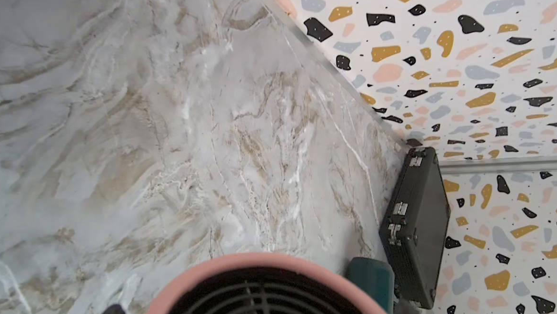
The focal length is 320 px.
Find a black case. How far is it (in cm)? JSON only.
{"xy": [417, 223], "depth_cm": 63.0}
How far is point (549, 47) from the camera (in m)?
0.473
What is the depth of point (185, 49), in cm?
33.1
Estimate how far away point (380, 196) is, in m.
0.658
